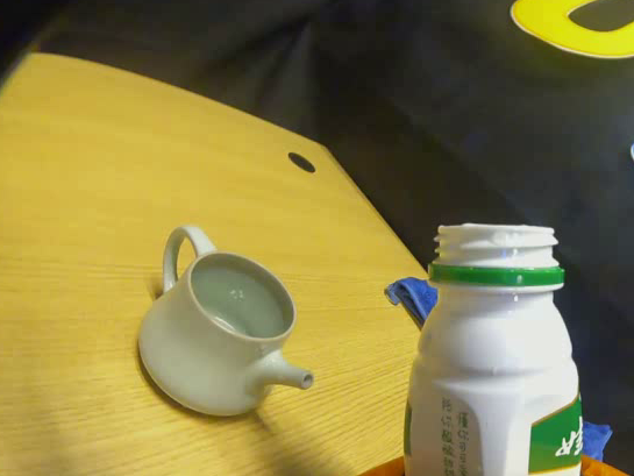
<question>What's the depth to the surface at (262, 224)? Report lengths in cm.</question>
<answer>43.9 cm.</answer>
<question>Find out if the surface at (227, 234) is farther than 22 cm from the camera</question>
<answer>Yes.</answer>
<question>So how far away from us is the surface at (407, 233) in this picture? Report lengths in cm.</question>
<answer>58.3 cm.</answer>
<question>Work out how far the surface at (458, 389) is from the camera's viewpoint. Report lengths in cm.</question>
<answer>7.4 cm.</answer>
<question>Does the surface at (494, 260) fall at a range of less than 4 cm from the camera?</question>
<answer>No.</answer>
